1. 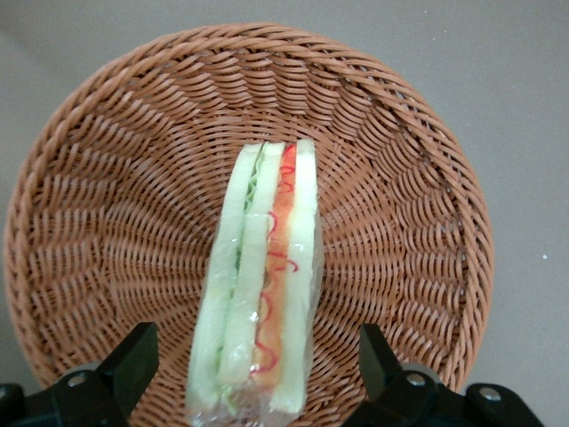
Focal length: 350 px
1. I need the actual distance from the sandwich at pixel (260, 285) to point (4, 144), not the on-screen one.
The segment joining the sandwich at pixel (260, 285) and point (4, 144) has a length of 23.6 cm.
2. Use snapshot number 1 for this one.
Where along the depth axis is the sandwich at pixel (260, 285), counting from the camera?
The estimated depth of the sandwich at pixel (260, 285) from the camera is 15.7 cm.
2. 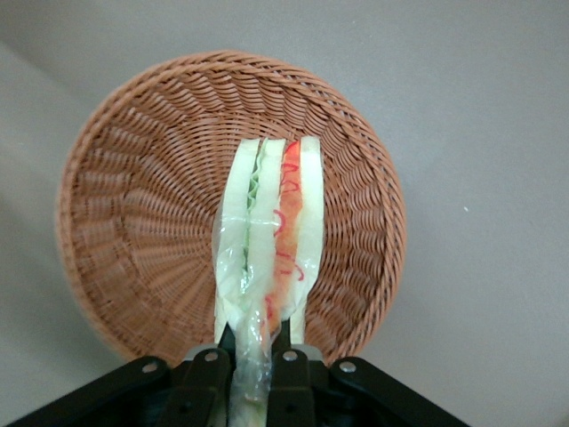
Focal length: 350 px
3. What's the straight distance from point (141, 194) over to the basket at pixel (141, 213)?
Straight-line distance, point (141, 194) to the basket at pixel (141, 213): 1.9 cm.
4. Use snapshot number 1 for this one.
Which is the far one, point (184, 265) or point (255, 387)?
Between point (184, 265) and point (255, 387), the more distant from the lens is point (184, 265).
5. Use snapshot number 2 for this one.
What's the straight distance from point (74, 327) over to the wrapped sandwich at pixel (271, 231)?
Point (74, 327) and the wrapped sandwich at pixel (271, 231) sit about 33.2 cm from each other.
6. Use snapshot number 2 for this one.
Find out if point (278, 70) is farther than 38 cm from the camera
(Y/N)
N
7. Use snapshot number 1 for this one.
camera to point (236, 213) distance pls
The distance between the lens and point (236, 213) is 18.2 cm.
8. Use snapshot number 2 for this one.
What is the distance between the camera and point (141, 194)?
In camera coordinates, point (141, 194) has a depth of 32.4 cm.
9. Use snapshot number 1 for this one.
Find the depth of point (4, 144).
The picture puts point (4, 144) at a depth of 25.4 cm.
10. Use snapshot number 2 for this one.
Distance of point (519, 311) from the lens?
Relative to the camera, point (519, 311) sits at a depth of 33.0 cm.
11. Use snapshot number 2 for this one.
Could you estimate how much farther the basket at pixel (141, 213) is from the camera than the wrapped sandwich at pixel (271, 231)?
Subtracting the depth of the wrapped sandwich at pixel (271, 231) from that of the basket at pixel (141, 213) gives 17.7 cm.
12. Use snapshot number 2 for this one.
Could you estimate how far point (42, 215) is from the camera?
The range from the camera to point (42, 215) is 35.0 cm.
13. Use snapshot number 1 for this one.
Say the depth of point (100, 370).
Measured from the camera, point (100, 370) is 11.3 cm away.
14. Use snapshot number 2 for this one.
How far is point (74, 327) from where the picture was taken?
From the look of it, point (74, 327) is 36.9 cm from the camera.
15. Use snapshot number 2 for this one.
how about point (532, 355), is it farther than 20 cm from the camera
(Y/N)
Y
